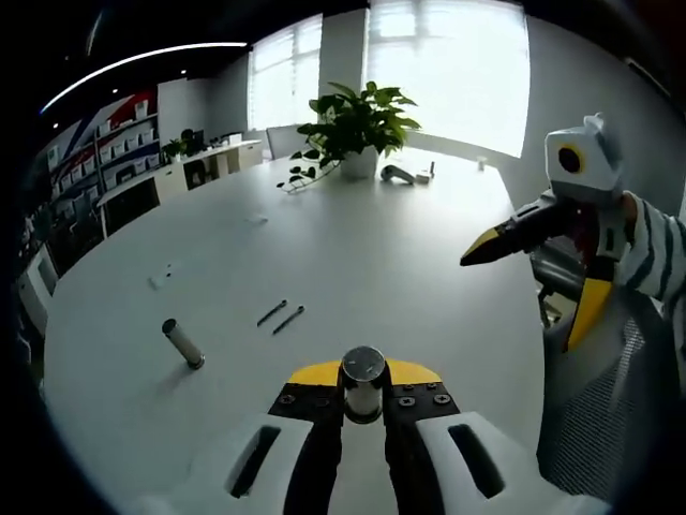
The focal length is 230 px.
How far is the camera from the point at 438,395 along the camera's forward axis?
0.233ft

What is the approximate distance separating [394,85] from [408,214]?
2.220 meters

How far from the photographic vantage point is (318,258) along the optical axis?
37.1 centimetres

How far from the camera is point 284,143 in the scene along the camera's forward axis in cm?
138.6

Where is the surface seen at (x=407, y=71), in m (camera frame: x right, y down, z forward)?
(0.516, -1.984, 1.698)

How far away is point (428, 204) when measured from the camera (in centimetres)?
59.7

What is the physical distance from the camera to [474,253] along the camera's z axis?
198 mm

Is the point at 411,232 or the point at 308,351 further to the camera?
the point at 411,232

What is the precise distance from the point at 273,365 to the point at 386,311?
5.97 inches

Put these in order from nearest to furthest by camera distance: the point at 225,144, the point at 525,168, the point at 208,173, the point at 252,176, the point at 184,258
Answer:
the point at 184,258
the point at 252,176
the point at 525,168
the point at 225,144
the point at 208,173

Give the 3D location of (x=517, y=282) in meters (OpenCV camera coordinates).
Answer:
(0.283, 0.038, 0.330)

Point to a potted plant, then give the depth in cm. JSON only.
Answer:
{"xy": [359, 129], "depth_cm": 62.7}

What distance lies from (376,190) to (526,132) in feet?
6.345

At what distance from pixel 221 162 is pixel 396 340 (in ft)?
11.861

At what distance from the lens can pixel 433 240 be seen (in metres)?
0.433

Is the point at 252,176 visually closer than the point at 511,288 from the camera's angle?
No

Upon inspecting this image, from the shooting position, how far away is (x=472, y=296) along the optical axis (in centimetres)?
30.5

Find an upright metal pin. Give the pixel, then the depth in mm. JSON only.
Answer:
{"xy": [363, 364], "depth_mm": 98}

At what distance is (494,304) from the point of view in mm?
291

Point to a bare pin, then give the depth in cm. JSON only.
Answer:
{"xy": [182, 342], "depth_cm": 16.9}
